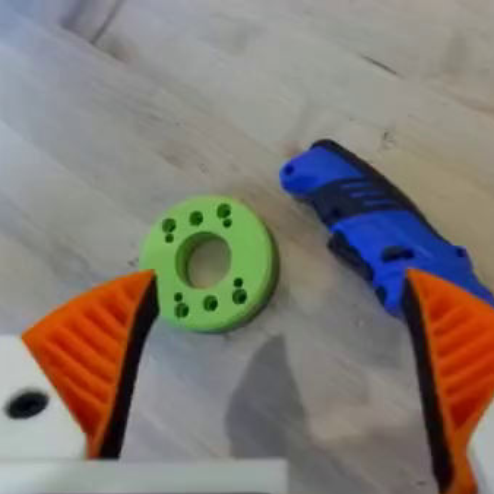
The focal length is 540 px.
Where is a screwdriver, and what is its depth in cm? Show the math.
Position in the image: (388, 240)
Opposite edges: (361, 275), (425, 218)
Size in the image = sqrt((425 - 361)**2 + (275 - 218)**2) = 86 px
Actual size ~ 4.6 cm
Depth = focal length * actual size / size in the image = 540 * 4.6 / 86 = 28.9 cm
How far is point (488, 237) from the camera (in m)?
0.316
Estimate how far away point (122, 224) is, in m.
0.371
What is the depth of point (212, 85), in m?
0.380
